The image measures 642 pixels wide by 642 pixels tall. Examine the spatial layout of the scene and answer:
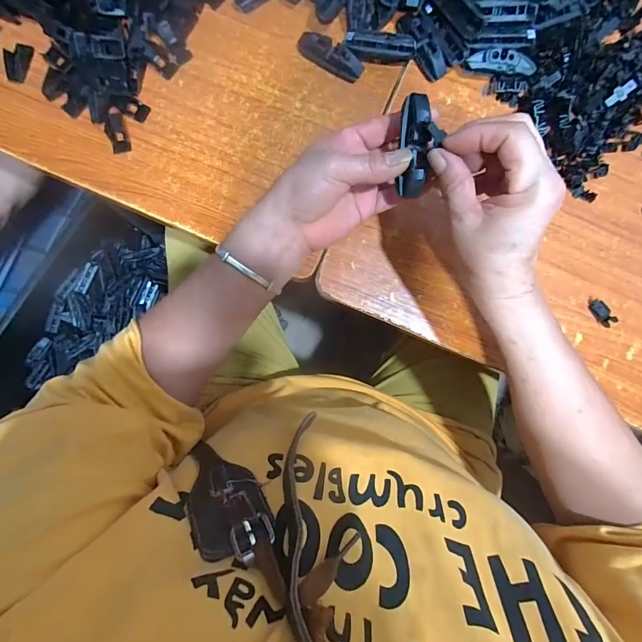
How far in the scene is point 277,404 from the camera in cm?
38.6

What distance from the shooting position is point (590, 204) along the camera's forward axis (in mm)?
381

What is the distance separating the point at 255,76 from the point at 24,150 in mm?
259

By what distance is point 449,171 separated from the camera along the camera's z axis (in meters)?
0.26

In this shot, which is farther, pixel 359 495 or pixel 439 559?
pixel 359 495

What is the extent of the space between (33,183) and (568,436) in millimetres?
780

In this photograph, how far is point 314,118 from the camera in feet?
1.26

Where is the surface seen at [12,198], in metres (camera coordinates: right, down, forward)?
(-0.468, -0.186, 0.550)

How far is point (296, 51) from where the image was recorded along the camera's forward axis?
390 millimetres

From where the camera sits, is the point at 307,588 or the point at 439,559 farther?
the point at 439,559

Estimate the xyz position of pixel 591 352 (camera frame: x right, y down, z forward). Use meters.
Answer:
(0.282, 0.033, 0.378)

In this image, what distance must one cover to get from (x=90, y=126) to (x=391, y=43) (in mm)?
325

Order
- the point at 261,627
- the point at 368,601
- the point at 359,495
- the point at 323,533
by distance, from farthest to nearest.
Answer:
1. the point at 359,495
2. the point at 323,533
3. the point at 368,601
4. the point at 261,627

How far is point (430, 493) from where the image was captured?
0.801 ft

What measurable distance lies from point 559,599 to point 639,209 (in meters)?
0.39

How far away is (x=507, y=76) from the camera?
0.38 meters

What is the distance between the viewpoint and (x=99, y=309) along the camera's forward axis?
2.322 ft

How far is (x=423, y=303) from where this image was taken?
0.38 m

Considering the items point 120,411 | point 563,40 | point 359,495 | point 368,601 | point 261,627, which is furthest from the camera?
point 563,40

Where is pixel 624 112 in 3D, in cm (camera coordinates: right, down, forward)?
(31.2, -21.4, 37.3)

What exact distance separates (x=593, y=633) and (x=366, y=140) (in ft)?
1.14

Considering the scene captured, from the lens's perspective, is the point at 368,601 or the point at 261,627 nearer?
the point at 261,627

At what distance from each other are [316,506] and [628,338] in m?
0.37
